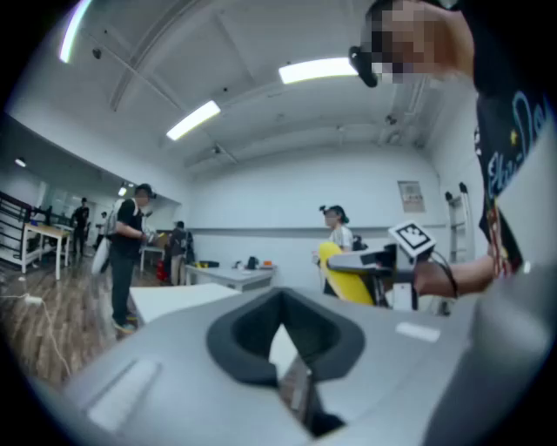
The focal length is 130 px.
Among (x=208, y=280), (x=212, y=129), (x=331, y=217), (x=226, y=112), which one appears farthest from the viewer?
(x=208, y=280)

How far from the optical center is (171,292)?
0.574 metres

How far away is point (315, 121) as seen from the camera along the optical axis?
188.4 cm

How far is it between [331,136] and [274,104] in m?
1.130

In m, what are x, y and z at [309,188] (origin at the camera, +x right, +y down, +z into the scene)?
(0.512, -0.577, 2.176)

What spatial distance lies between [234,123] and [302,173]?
1580mm

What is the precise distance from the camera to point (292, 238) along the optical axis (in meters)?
2.122

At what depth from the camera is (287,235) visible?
7.089 ft

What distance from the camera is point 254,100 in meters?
1.567

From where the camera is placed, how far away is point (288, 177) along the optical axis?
235.3cm

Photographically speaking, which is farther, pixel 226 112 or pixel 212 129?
pixel 212 129

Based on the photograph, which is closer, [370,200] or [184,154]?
[370,200]

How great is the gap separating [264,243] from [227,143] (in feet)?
7.483

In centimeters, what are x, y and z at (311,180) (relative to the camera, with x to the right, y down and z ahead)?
(55.2, -72.5, 219.6)

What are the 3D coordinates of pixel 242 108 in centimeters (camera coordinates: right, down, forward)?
(-61.1, -188.1, 172.3)

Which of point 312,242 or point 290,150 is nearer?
point 312,242

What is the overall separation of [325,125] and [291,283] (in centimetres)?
264.3

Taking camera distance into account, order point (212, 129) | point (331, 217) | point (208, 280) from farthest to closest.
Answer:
point (208, 280), point (212, 129), point (331, 217)

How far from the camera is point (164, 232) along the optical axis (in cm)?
296.7

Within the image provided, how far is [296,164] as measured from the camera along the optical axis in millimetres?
2366

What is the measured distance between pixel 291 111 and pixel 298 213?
5.646ft

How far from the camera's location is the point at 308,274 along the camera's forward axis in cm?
190.6

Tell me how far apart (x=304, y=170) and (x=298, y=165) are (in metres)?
0.161
